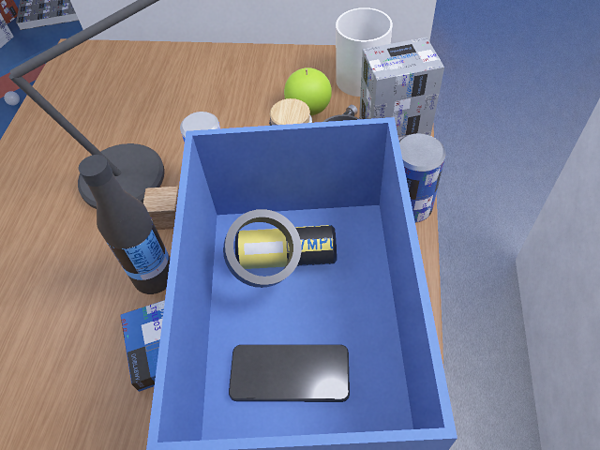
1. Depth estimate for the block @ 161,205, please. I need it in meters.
0.758 metres
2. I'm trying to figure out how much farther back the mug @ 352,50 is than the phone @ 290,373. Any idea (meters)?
0.218 metres
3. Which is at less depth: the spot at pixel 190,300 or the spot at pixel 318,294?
The spot at pixel 190,300
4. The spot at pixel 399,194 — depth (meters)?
0.601 metres
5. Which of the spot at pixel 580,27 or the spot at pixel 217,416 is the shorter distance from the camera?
The spot at pixel 217,416
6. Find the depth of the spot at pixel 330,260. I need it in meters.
0.707 metres
